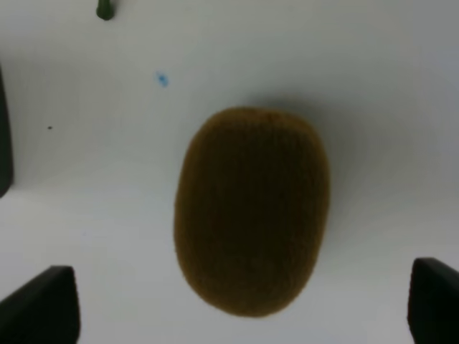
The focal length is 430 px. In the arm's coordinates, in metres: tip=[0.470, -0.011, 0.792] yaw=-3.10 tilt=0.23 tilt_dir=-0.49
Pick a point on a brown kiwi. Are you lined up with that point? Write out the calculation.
Brown kiwi: at (250, 211)
Where the gripper would land: (257, 250)
Error right in the image ≈ -0.002 m
Error up in the image ≈ 0.013 m
Image right, in the arm's axes = (cos(yaw), sin(yaw)) = (cos(-3.10), sin(-3.10)) = (-0.999, -0.042)
Image up, in the arm's axes = (-sin(yaw), cos(yaw)) = (0.042, -0.999)
Move = error right * image right + error up * image up = -0.002 * (-0.999, -0.042) + 0.013 * (0.042, -0.999) = (0.003, -0.013) m
Goal = tip + move = (0.470, -0.011) + (0.003, -0.013) = (0.473, -0.024) m
Distance to move = sqrt(0.003^2 + (-0.013)^2) = 0.013 m
Lined up (within 0.02 m)? 0.013 < 0.02, so yes
